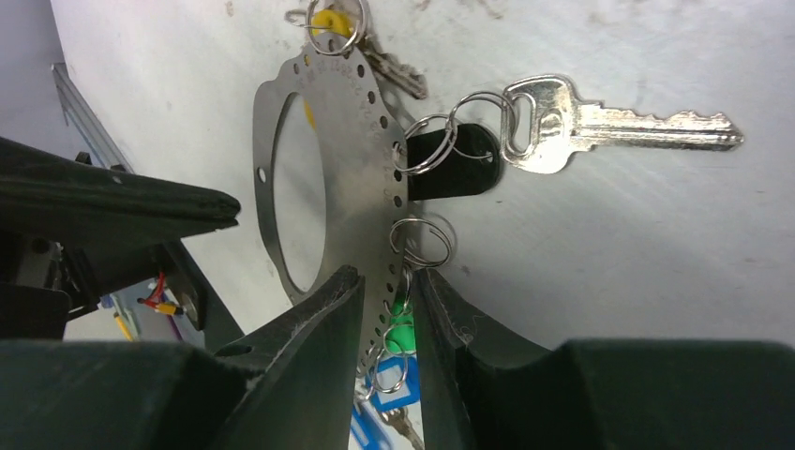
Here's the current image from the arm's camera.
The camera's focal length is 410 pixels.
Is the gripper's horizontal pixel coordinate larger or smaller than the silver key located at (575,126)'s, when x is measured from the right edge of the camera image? larger
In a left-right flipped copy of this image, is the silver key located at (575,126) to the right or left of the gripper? left
